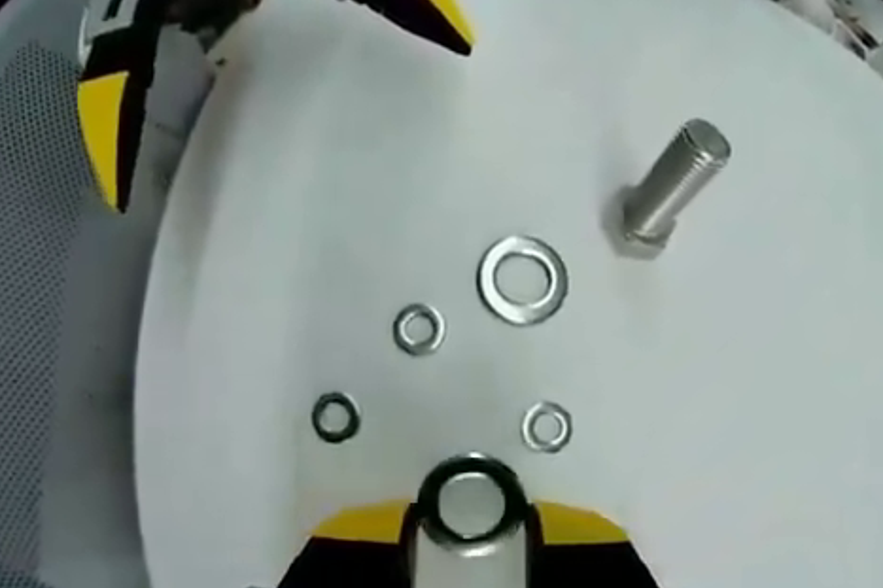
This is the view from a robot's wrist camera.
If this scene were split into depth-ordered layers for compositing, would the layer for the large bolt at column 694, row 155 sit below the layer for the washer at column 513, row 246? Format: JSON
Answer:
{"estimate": "no"}
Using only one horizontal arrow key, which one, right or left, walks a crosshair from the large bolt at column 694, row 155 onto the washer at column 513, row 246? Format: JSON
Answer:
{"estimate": "left"}
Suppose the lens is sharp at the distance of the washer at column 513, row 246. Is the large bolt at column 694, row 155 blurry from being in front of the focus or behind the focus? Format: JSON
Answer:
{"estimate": "in front of the focus"}
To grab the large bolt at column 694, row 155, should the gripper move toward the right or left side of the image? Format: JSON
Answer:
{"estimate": "right"}
